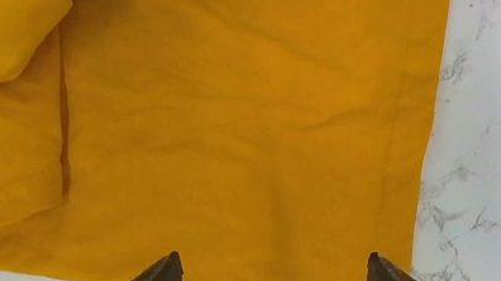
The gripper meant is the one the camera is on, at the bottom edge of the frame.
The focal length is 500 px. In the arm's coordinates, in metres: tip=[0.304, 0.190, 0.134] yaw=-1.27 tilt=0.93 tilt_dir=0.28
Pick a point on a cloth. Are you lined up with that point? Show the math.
Cloth: at (125, 79)
Going straight down, the gripper lands at: (267, 253)
Offset right in the image ≈ -0.077 m
Offset up in the image ≈ 0.094 m
Image right, in the arm's axes = (cos(yaw), sin(yaw)) = (cos(-1.27), sin(-1.27)) = (0.296, -0.955)
Image up, in the arm's axes = (-sin(yaw), cos(yaw)) = (0.955, 0.296)
Move = offset right × image right + offset up × image up = -0.077 × (0.296, -0.955) + 0.094 × (0.955, 0.296) = (0.067, 0.101) m
Goal = tip + move = (0.304, 0.190) + (0.067, 0.101) = (0.371, 0.291) m
Length of the move = √(0.067² + 0.101²) = 0.121 m
Lined up (within 0.02 m)? 0.121 ≥ 0.02, so no
